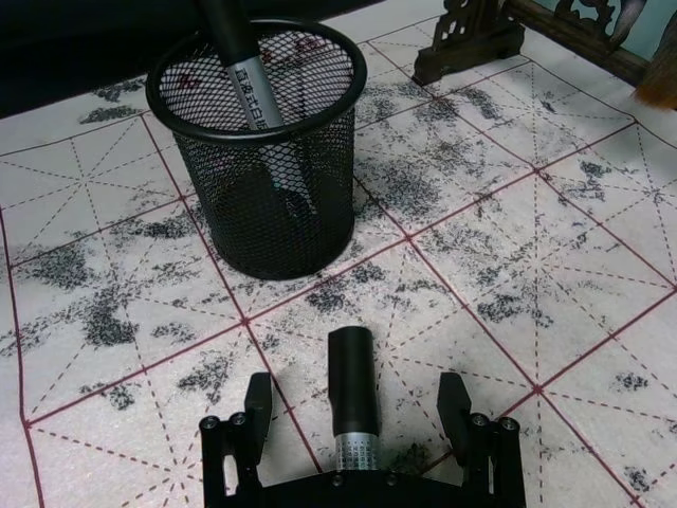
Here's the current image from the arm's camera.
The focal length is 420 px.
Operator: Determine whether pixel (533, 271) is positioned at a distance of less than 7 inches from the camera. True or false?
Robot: false
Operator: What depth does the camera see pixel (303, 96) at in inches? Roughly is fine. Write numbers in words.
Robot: nine inches
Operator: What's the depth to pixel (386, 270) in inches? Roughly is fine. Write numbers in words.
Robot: nine inches
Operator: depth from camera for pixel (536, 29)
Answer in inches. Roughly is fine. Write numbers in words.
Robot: eleven inches
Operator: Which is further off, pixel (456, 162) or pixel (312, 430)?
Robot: pixel (456, 162)
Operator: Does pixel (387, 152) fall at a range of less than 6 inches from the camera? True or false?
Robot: false
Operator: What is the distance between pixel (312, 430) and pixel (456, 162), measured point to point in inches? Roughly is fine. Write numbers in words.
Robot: eight inches
